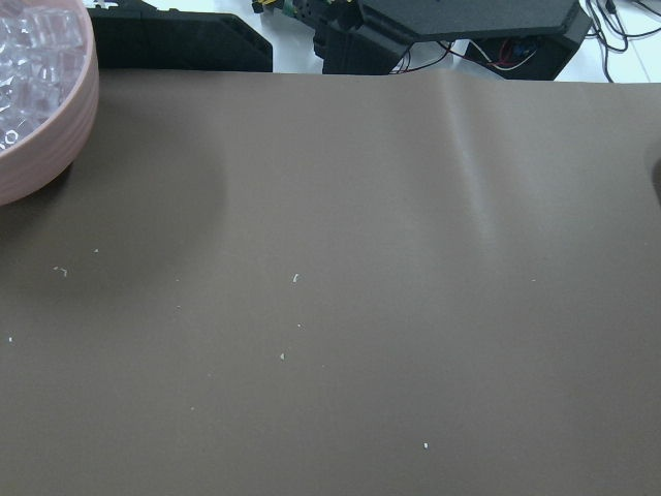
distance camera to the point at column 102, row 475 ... 29.3 cm.
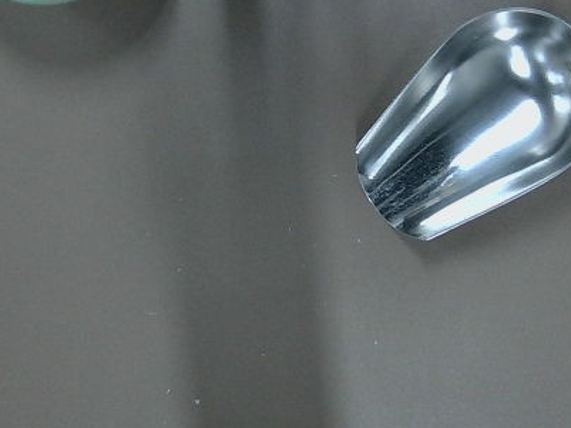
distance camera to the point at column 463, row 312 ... 39.0 cm.
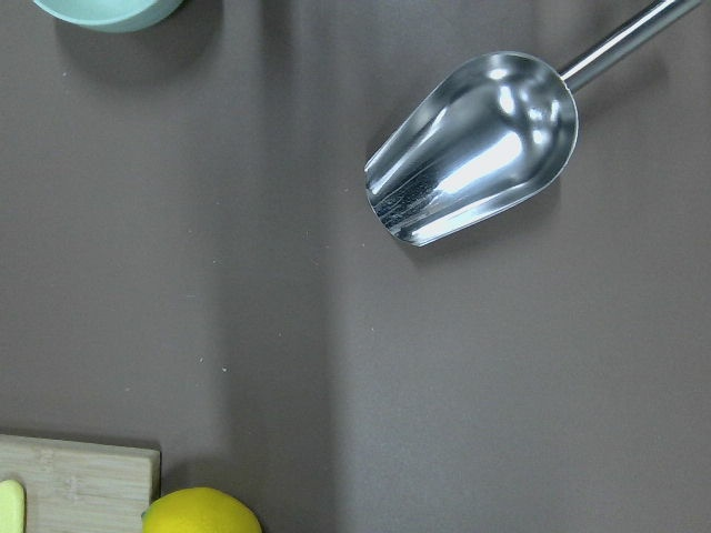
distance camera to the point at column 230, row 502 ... 37.4 cm.
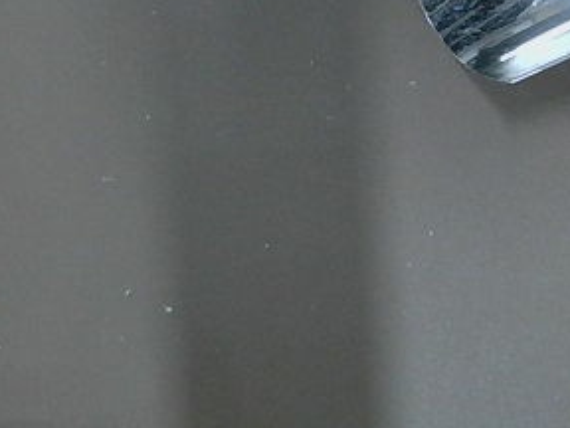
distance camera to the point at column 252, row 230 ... 40.0 cm.
